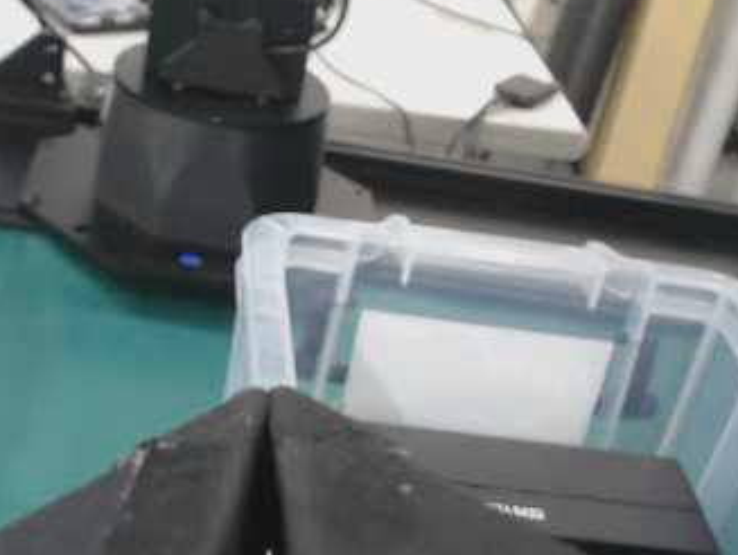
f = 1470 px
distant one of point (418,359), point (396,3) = point (396,3)
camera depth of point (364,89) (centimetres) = 124
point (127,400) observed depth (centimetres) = 69
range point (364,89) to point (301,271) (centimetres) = 73
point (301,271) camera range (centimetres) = 53
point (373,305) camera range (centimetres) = 53
